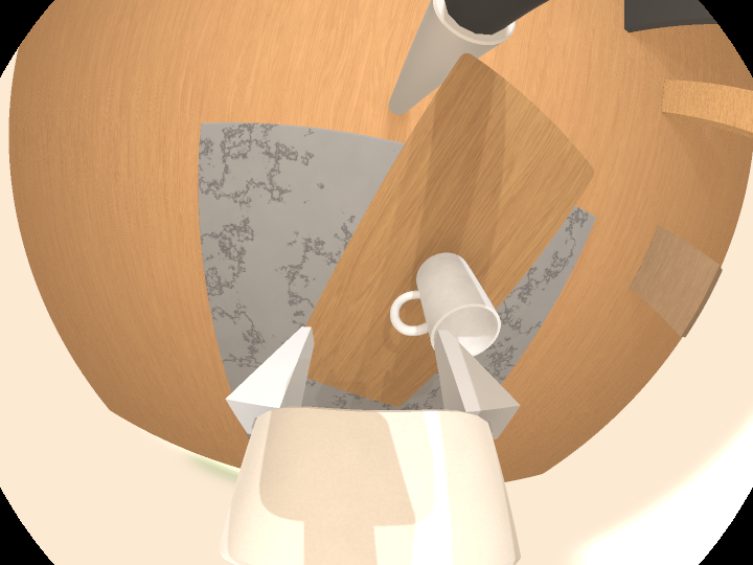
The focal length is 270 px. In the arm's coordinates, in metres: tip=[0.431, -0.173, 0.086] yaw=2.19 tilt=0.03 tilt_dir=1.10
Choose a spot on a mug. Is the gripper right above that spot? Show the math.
Mug: pixel (449, 295)
Where the gripper would land: (374, 224)
Gap right in the image ≈ 0.070 m
Gap up in the image ≈ -0.038 m
Image right, in the arm's axes = (cos(yaw), sin(yaw)) = (cos(2.19), sin(2.19)) = (-0.580, 0.814)
Image up, in the arm's axes = (-sin(yaw), cos(yaw)) = (-0.814, -0.580)
Move = gap right * image right + gap up * image up = 0.070 * (-0.580, 0.814) + (-0.038) * (-0.814, -0.580) = (-0.010, 0.079) m
Target = tip + move = (0.431, -0.173) + (-0.010, 0.079) = (0.421, -0.094) m
Distance to move = sqrt((-0.010)^2 + 0.079^2) = 0.080 m
Lined up (within 0.02 m)? 0.080 >= 0.02, so no
